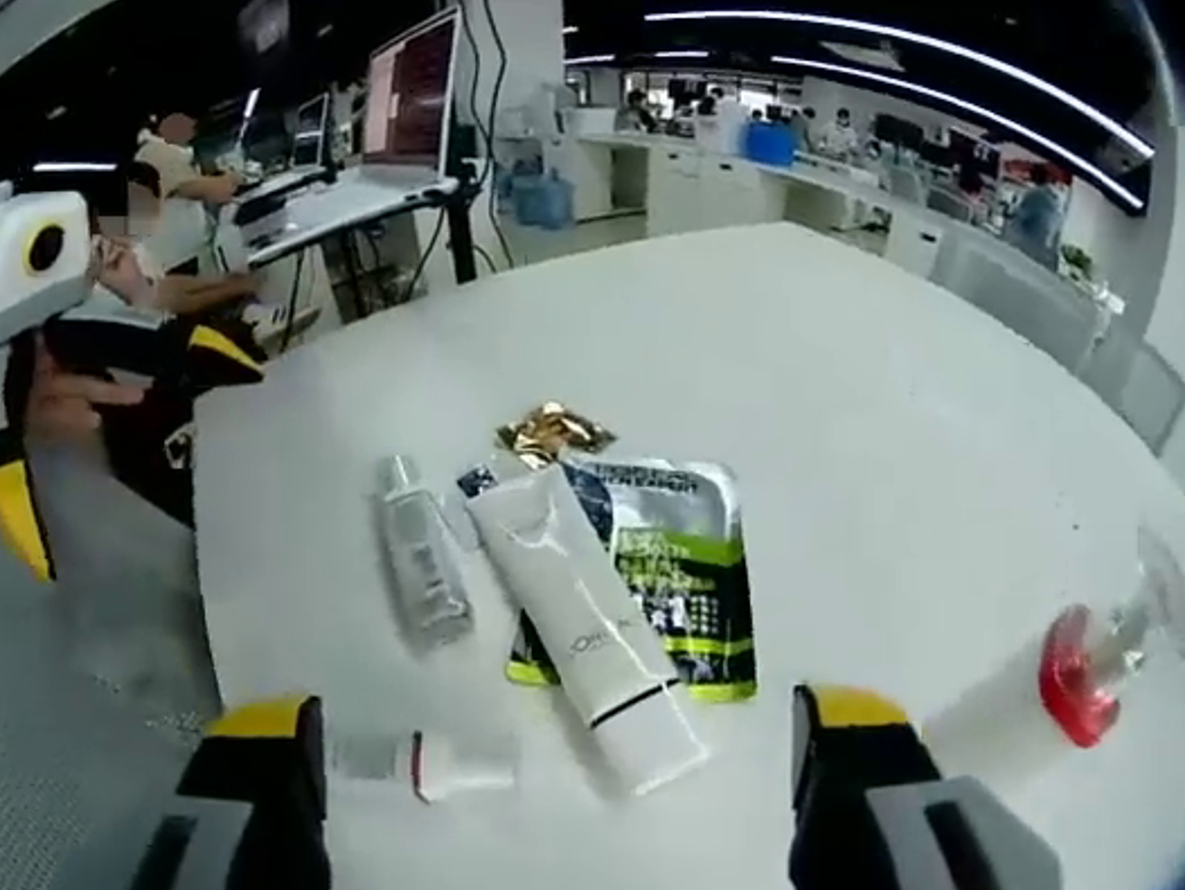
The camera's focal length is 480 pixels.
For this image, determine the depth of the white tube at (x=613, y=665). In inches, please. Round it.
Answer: 7 in
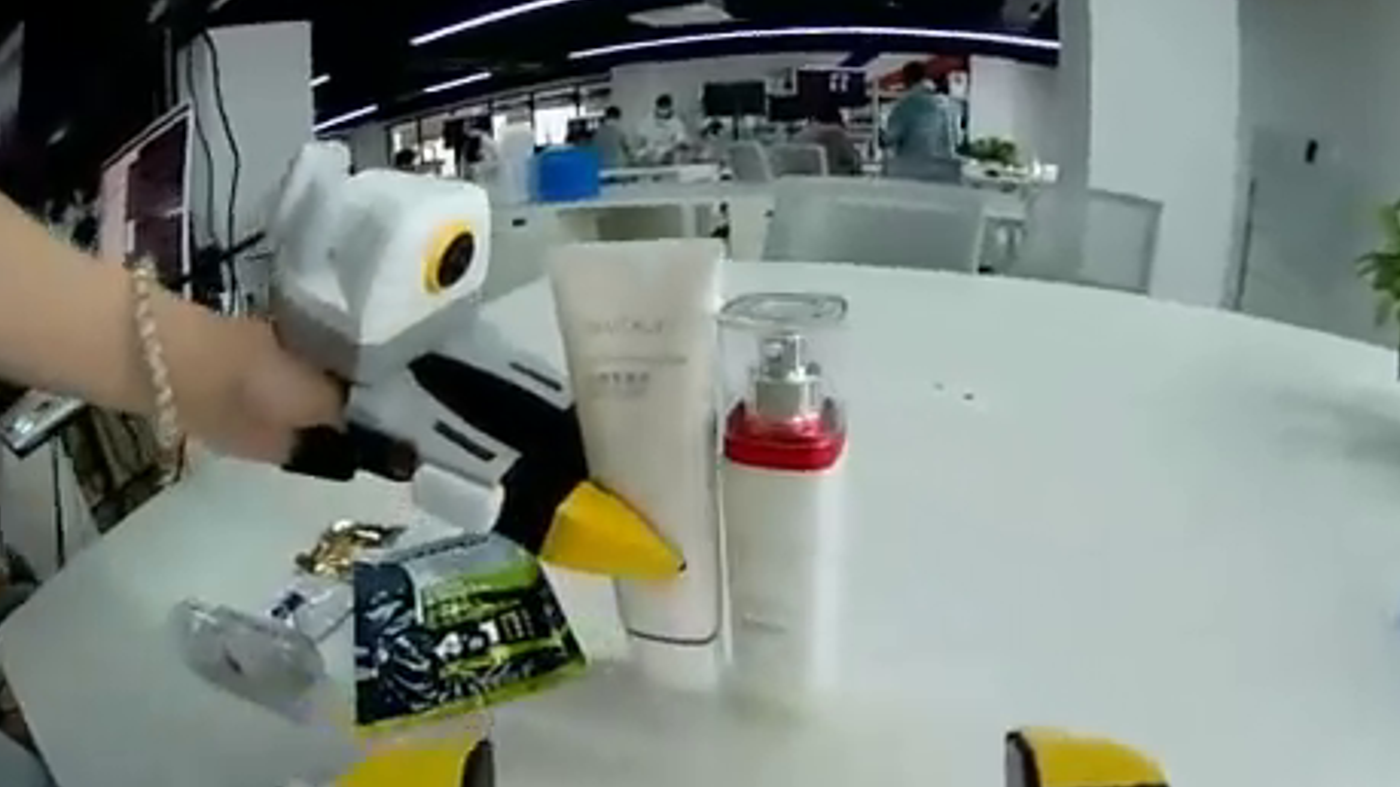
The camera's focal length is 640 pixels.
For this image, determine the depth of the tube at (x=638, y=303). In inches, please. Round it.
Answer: 8 in
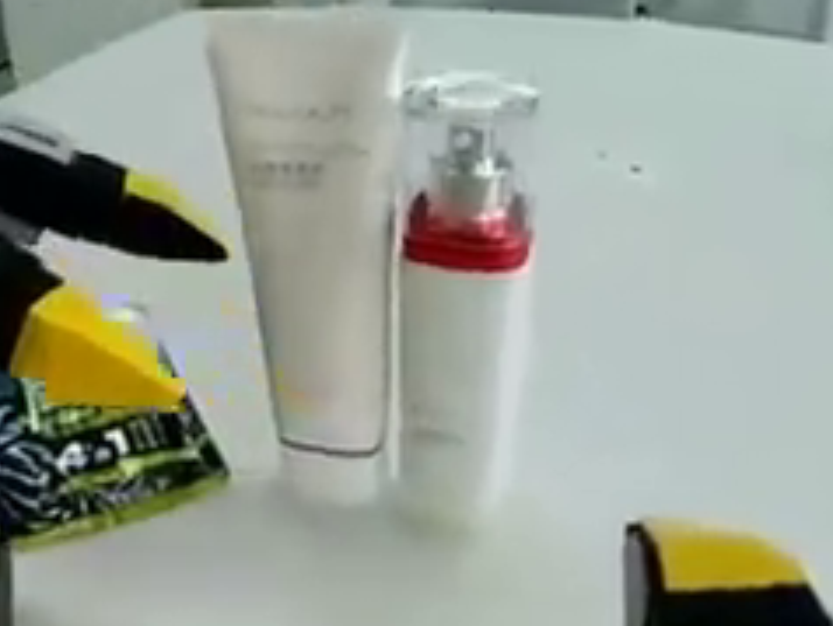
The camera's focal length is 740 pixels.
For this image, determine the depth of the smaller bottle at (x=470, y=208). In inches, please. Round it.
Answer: 8 in
